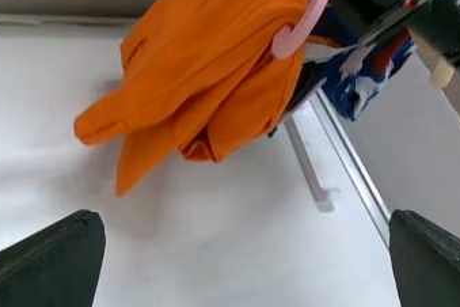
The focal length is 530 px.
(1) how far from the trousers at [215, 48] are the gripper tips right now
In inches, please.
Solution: Roughly 12.9 inches.
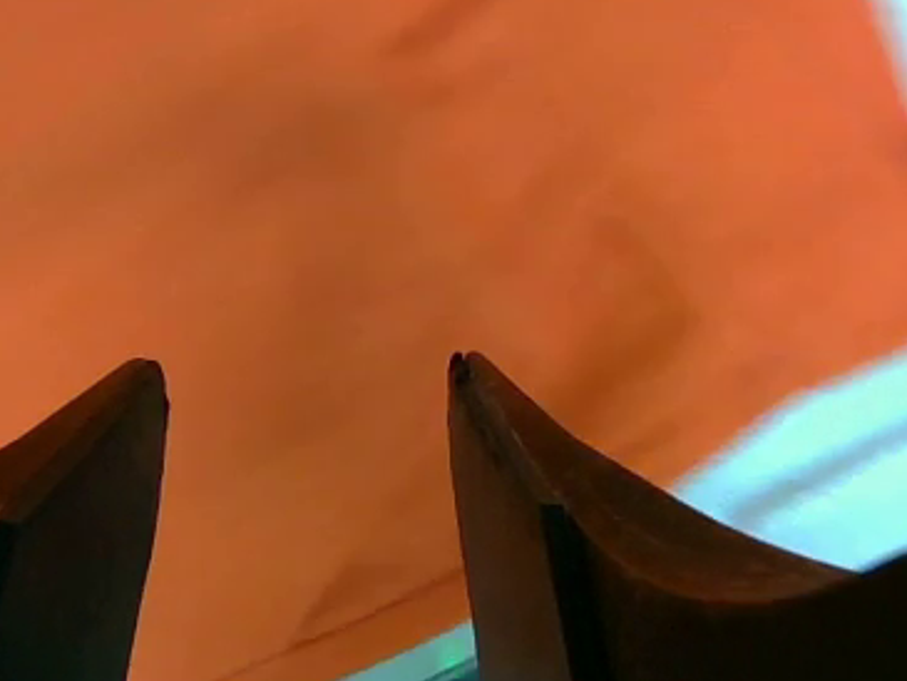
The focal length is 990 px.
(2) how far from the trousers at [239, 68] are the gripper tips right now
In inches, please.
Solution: Roughly 3.1 inches.
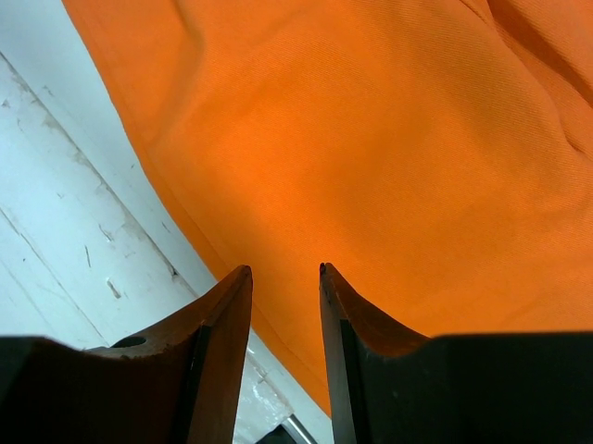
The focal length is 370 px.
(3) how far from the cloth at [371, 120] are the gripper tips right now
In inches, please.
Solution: Roughly 5.6 inches.
